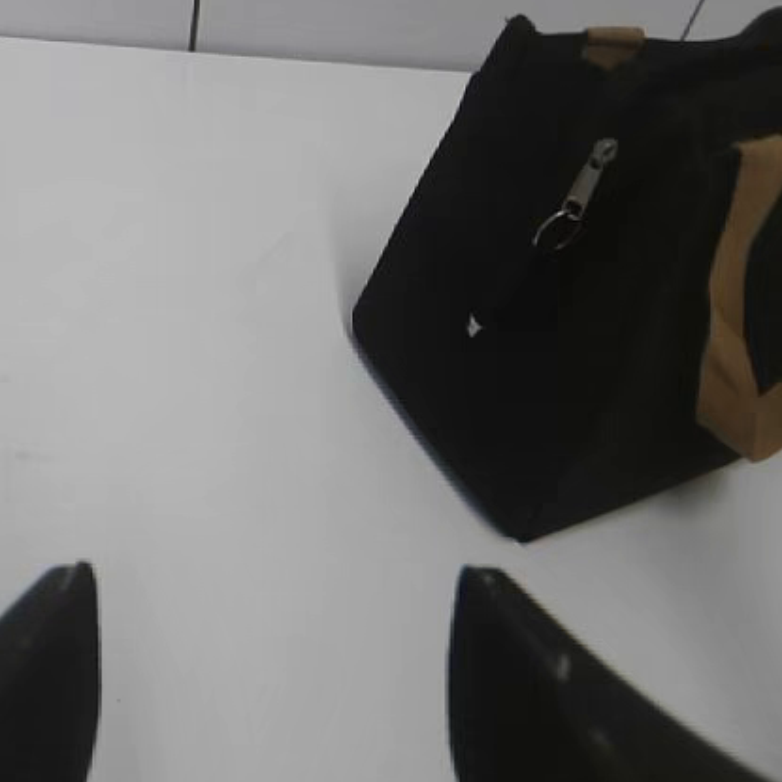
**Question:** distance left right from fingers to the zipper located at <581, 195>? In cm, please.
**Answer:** 11.3 cm to the right

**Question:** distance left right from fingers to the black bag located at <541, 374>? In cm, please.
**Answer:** 11.3 cm to the right

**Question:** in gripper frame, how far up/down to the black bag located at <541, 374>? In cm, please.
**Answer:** 5.8 cm down

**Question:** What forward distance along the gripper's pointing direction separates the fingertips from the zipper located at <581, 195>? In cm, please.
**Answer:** 24.2 cm

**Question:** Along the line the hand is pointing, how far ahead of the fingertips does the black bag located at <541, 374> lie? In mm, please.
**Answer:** 263 mm

